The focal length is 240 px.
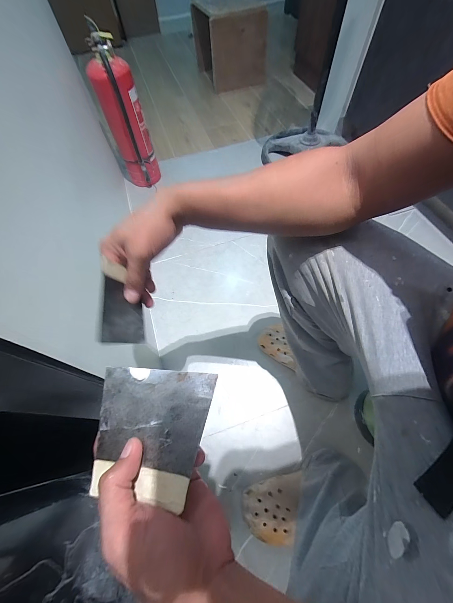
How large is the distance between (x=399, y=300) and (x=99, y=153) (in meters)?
1.32

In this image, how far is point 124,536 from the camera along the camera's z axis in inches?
5.90

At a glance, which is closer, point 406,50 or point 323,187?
point 323,187

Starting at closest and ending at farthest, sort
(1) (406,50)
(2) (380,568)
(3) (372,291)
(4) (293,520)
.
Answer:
1. (2) (380,568)
2. (3) (372,291)
3. (4) (293,520)
4. (1) (406,50)

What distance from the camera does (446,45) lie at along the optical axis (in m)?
0.70

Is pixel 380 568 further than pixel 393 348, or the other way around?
pixel 393 348

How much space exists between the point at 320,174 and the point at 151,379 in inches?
11.14

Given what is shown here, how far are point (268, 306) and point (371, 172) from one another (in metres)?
0.56

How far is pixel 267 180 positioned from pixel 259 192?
1.5 centimetres

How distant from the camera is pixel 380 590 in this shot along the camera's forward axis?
0.623ft

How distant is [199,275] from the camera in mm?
869

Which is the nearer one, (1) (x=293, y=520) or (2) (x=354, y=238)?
(2) (x=354, y=238)

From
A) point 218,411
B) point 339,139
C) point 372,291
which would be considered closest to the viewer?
point 372,291

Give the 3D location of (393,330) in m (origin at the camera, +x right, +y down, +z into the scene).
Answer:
(0.196, 0.034, 0.282)

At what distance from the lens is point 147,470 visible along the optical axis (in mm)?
190

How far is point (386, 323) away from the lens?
28.7 centimetres

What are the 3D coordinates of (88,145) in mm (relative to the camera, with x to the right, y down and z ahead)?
(-607, -690, 1061)

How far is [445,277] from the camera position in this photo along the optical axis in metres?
0.33

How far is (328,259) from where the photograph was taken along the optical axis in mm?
327

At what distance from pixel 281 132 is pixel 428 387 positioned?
1343 millimetres

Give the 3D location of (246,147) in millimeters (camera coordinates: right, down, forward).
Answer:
(99, -763, 1190)

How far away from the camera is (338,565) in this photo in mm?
242

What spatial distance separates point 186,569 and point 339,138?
4.810ft
